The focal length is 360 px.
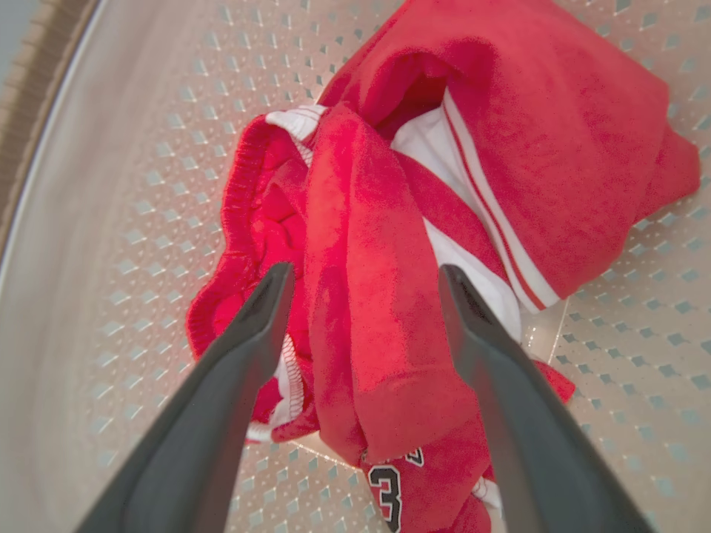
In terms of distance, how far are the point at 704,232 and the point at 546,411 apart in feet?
0.50

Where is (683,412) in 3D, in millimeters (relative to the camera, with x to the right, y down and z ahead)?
(133, 60, 143)

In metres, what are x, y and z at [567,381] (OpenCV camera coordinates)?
(0.116, 0.063, 0.198)

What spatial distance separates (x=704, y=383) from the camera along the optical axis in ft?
0.45

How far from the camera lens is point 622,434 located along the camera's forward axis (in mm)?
167

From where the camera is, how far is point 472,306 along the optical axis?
0.291ft

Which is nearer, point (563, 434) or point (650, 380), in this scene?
point (563, 434)

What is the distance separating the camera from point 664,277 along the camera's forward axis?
166mm

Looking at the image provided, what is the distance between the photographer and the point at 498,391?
0.07 metres

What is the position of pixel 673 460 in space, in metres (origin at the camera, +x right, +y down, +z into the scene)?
(0.127, 0.078, 0.140)

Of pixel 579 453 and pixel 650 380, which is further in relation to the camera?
pixel 650 380

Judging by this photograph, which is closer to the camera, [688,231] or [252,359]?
[252,359]

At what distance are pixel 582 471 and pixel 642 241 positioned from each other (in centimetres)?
17.1

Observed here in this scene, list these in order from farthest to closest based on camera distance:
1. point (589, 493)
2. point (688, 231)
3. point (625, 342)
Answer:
point (625, 342) > point (688, 231) > point (589, 493)

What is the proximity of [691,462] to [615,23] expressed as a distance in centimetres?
18.4

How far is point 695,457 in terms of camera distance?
13.3 cm

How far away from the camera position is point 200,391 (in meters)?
0.07

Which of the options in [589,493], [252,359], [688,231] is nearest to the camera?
[589,493]

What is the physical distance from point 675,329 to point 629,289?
1.18 inches

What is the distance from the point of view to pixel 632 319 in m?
0.18

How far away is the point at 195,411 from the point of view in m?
0.06
